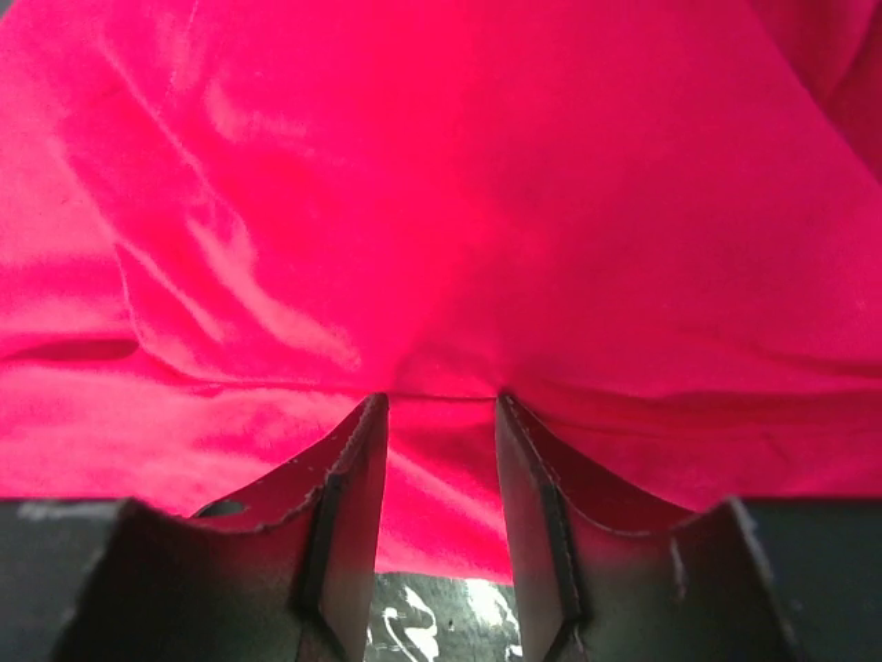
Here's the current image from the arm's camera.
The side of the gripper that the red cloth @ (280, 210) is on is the left.
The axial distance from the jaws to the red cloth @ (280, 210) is 3.0 centimeters.
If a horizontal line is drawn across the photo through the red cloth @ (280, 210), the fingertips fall below it.
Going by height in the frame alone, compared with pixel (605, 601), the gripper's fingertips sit higher.
